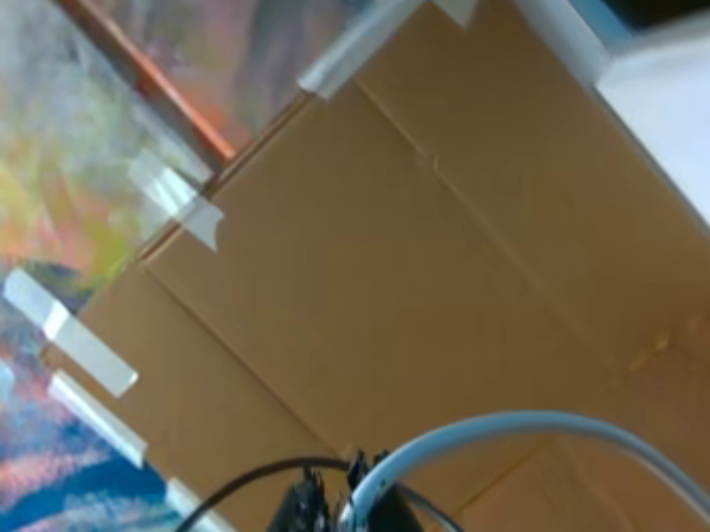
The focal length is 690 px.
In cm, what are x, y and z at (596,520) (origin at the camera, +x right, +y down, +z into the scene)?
(28.3, 29.9, 81.4)

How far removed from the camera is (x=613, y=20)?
34.46 inches

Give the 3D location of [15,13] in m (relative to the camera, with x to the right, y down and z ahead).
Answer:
(-0.444, -0.330, 0.879)

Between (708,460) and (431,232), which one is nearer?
(708,460)

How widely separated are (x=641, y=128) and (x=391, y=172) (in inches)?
12.79

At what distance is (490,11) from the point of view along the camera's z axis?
2.970 feet

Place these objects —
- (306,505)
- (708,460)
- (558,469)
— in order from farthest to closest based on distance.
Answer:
(558,469) → (708,460) → (306,505)

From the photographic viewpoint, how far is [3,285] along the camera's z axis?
94.2 cm

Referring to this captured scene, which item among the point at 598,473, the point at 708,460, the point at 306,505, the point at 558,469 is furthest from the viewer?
the point at 558,469

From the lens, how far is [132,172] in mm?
924

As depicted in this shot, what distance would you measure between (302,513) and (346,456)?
3.166 feet

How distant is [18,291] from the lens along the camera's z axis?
0.945 metres

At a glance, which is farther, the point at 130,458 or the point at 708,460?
the point at 130,458

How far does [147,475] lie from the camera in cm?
100.4

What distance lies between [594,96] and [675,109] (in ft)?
0.515

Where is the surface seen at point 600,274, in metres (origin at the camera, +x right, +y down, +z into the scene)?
(0.340, 0.012, 0.972)

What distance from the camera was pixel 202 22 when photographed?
89.4 centimetres

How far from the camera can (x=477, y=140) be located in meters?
0.933

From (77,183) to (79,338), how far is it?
0.219m

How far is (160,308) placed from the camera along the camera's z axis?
0.956m

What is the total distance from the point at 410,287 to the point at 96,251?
0.440 meters

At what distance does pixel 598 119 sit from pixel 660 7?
0.594 feet

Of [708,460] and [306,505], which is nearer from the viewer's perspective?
[306,505]
